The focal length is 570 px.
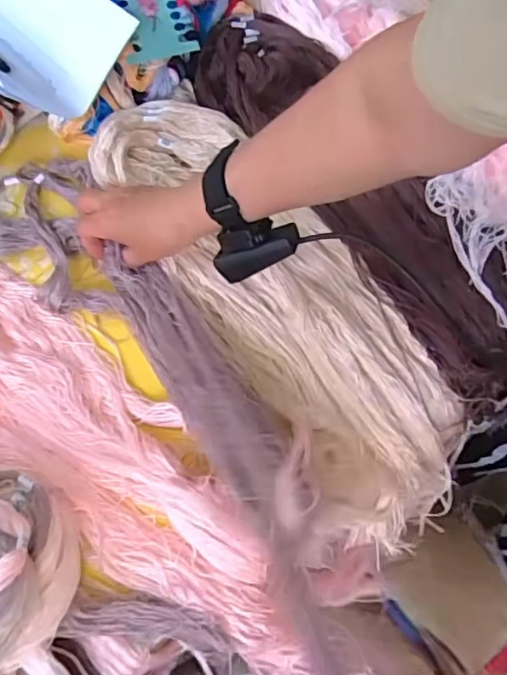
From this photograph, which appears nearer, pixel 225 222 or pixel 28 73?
pixel 225 222

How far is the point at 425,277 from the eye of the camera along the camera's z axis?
550 mm

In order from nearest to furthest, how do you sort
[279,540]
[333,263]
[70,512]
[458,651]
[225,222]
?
1. [279,540]
2. [225,222]
3. [70,512]
4. [333,263]
5. [458,651]

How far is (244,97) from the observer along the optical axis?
1.978ft

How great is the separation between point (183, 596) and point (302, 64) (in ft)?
1.759

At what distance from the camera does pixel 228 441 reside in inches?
17.09

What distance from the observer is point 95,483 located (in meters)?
0.516

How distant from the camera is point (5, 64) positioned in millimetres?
604

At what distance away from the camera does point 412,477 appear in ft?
1.664

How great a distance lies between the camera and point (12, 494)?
1.569ft

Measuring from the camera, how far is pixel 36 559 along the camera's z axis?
0.447 m

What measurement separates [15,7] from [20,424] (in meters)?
0.474

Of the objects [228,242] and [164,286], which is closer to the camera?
[228,242]

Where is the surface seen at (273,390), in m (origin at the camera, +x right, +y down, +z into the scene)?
(0.016, 0.043, 0.511)

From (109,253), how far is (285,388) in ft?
0.738

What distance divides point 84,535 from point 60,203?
0.335m

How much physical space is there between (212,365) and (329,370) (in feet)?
0.341

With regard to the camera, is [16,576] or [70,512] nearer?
[16,576]

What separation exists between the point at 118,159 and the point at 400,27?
12.68 inches

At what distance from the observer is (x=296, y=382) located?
1.685 ft

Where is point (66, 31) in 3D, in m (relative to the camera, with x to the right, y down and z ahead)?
(-0.206, -0.336, 0.583)

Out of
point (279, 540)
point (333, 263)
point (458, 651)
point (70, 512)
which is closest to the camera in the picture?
point (279, 540)

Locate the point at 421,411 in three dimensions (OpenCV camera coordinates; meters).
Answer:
(0.141, 0.060, 0.510)
